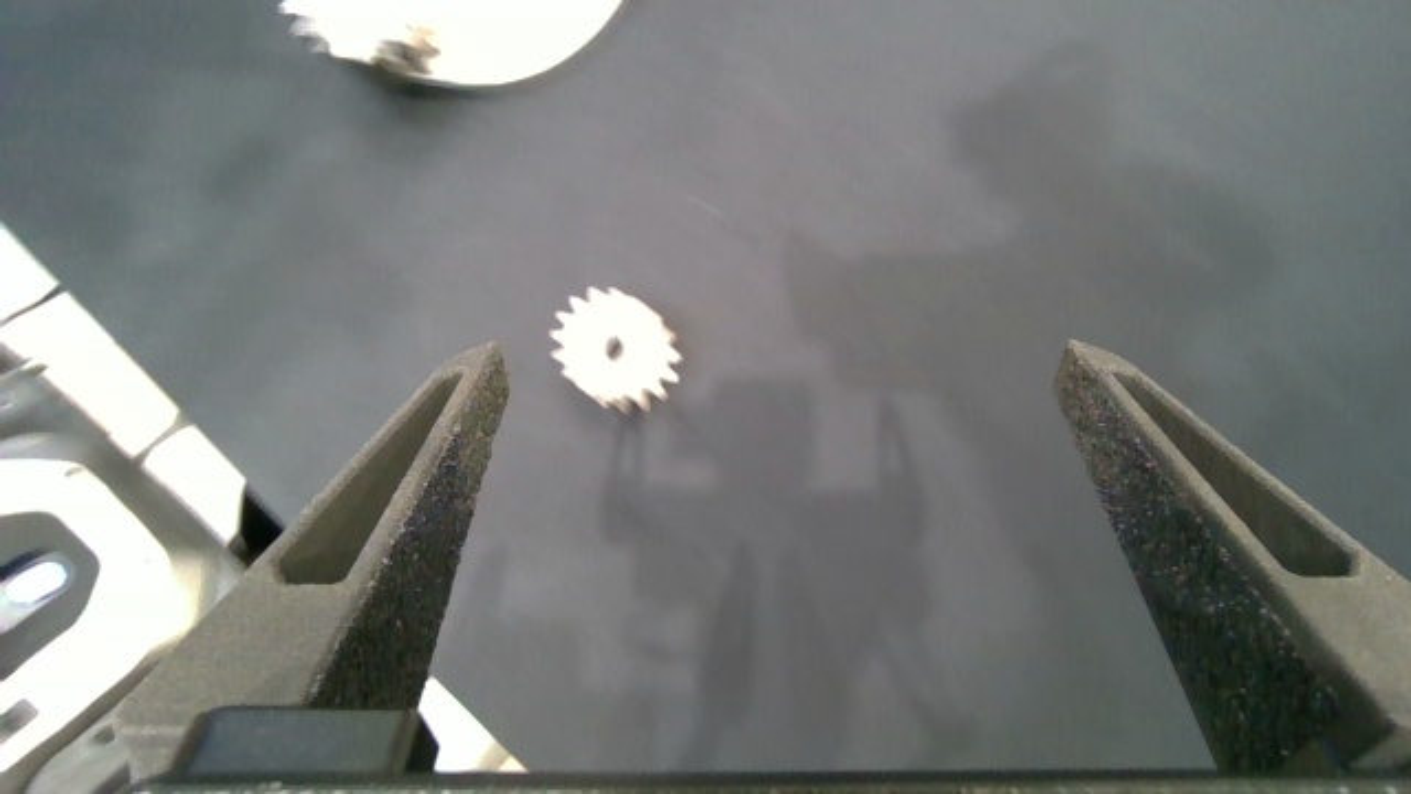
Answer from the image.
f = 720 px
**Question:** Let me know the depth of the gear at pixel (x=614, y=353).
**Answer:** Approximately 0.285 metres.

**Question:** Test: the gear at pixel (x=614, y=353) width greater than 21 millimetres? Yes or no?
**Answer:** Yes.

